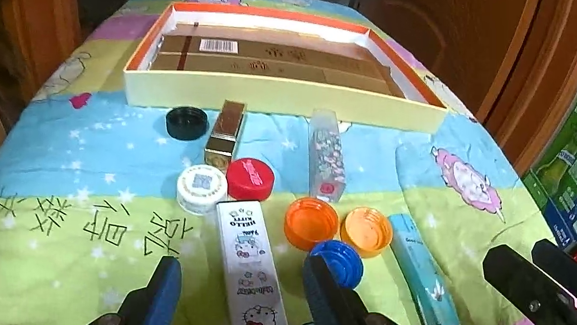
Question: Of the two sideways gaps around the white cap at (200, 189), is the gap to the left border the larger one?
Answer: No.

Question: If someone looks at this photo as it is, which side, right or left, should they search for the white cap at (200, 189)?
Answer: Left.

